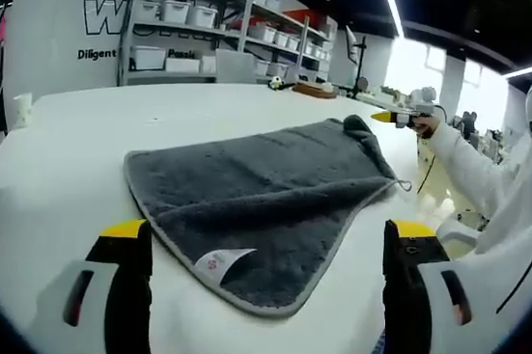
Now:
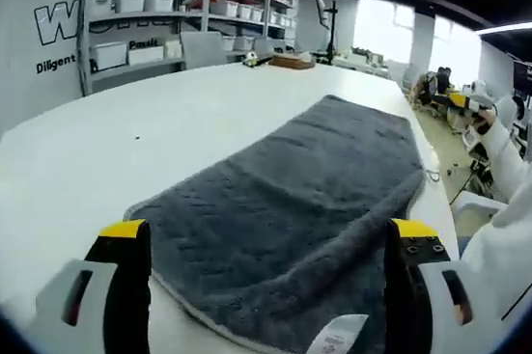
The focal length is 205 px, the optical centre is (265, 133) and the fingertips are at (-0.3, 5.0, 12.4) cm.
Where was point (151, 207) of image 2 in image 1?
[145, 154]
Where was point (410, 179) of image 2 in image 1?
[366, 179]
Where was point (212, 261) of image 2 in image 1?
[171, 188]
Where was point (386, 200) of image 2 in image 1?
[325, 185]
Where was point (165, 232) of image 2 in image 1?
[148, 168]
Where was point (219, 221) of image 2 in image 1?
[190, 171]
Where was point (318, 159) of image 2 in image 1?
[289, 155]
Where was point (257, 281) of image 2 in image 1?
[192, 205]
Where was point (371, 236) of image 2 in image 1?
[298, 202]
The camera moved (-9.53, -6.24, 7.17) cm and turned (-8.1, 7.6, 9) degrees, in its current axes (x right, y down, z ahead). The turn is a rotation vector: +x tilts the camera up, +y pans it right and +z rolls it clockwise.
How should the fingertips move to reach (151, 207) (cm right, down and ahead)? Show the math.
In image 1: (145, 154)
Lens distortion: too large to triangulate
Depth by eye ≈ 20.9 cm
Right of the camera ≈ -14.0 cm
Down from the camera ≈ 9.0 cm
From the fingertips = (right, down, depth) − fingertips = (-14.0, 9.0, 20.9) − (-0.3, 5.0, 12.4) = (-13.7, 4.0, 8.5) cm
Is that point where the fingertips would close? no
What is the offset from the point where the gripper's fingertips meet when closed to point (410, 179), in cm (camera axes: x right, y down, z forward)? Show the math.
In image 1: (366, 179)
Lens distortion: too large to triangulate
Depth by eye ≈ 25.6 cm
Right of the camera ≈ 22.7 cm
Down from the camera ≈ 7.3 cm
From the fingertips = (right, down, depth) − fingertips = (22.7, 7.3, 25.6) − (-0.3, 5.0, 12.4) = (23.0, 2.3, 13.2) cm
Is that point where the fingertips would close? no
